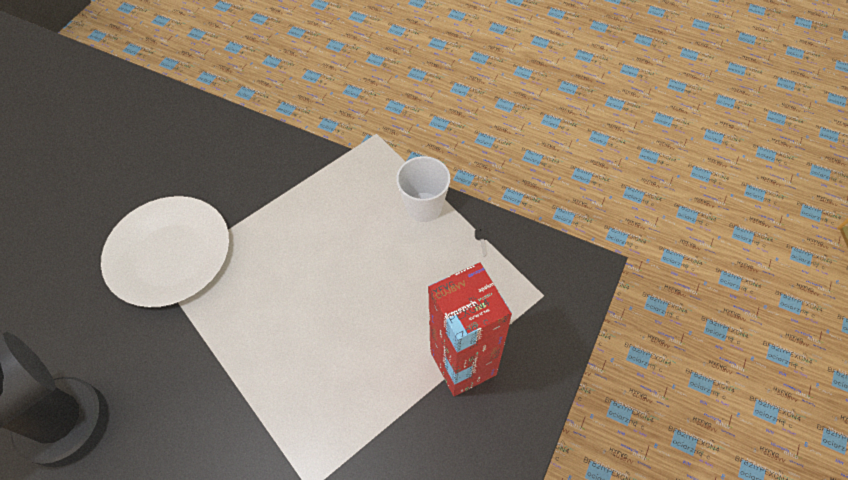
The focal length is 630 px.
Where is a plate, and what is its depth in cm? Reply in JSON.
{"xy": [164, 251], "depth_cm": 98.3}
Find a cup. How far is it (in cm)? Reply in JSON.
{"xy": [423, 185], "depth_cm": 101.5}
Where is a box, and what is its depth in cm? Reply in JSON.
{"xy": [467, 327], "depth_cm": 68.2}
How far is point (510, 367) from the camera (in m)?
0.884
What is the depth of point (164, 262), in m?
0.973
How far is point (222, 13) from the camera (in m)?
2.213
